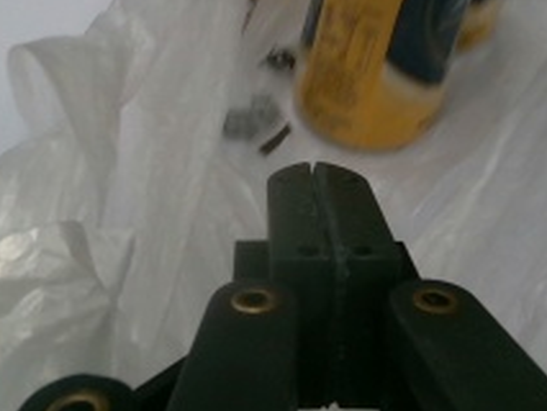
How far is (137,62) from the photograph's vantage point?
9.07 inches

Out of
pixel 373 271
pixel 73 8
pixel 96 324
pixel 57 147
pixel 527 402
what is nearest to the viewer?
pixel 527 402

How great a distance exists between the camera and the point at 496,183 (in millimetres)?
221

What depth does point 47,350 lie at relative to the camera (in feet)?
0.536

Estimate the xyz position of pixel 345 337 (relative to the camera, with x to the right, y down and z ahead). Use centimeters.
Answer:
(1.0, 1.9, 8.3)

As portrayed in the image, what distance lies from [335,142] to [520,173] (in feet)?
0.246

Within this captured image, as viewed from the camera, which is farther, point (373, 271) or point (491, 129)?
point (491, 129)

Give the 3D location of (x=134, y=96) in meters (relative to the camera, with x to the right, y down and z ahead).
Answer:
(-0.057, -0.045, 0.225)

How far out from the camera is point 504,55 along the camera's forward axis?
0.249 meters

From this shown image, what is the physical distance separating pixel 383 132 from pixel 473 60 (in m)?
0.071

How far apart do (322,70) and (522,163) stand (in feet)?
0.308

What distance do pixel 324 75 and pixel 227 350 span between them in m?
0.145

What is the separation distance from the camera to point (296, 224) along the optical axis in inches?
3.62

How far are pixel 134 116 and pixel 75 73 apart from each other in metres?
0.032

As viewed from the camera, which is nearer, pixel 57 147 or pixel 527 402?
pixel 527 402

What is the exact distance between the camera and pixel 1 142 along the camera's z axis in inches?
8.68

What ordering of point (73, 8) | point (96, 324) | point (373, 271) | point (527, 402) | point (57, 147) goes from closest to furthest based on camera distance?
point (527, 402), point (373, 271), point (96, 324), point (57, 147), point (73, 8)

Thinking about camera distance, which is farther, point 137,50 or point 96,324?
point 137,50

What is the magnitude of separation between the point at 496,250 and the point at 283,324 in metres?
0.161

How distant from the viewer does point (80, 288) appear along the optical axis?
16.5cm

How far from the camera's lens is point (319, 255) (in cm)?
8.4

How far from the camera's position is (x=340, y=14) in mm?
169

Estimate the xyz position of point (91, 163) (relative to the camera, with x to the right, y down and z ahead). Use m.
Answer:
(-0.068, -0.016, 0.207)
